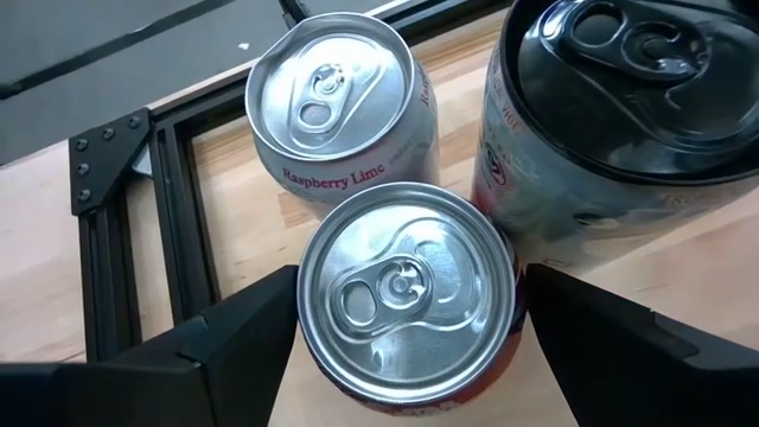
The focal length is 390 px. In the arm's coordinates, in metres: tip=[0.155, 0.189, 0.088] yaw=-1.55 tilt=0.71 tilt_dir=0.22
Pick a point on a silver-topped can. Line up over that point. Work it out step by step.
Silver-topped can: pixel (404, 291)
Where the gripper would land: (417, 283)
Gap right in the picture: about -0.002 m
Gap up in the picture: about -0.005 m
Picture right, in the arm's axes = (cos(yaw), sin(yaw)) = (cos(-1.55), sin(-1.55)) = (0.021, -1.000)
Picture up, in the arm's axes = (-sin(yaw), cos(yaw)) = (1.000, 0.021)
Move = gap right * picture right + gap up * picture up = -0.002 * (0.021, -1.000) + (-0.005) * (1.000, 0.021) = (-0.005, 0.002) m
Target = tip + move = (0.155, 0.189) + (-0.005, 0.002) = (0.150, 0.191) m
Distance to move = sqrt((-0.005)^2 + 0.002^2) = 0.005 m
Lined up before the move (within 0.02 m)? 0.005 < 0.02, so yes
